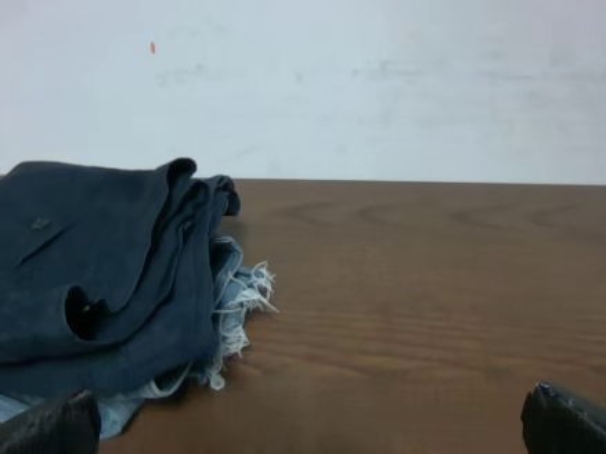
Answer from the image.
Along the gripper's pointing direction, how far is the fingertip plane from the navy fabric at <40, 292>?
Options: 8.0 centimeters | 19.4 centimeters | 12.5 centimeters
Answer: 12.5 centimeters
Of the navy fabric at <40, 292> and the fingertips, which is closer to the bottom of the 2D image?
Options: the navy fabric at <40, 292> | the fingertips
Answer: the fingertips
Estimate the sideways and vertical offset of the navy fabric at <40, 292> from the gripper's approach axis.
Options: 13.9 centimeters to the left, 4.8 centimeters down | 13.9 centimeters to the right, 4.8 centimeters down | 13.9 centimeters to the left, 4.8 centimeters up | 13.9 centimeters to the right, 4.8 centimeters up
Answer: 13.9 centimeters to the left, 4.8 centimeters down
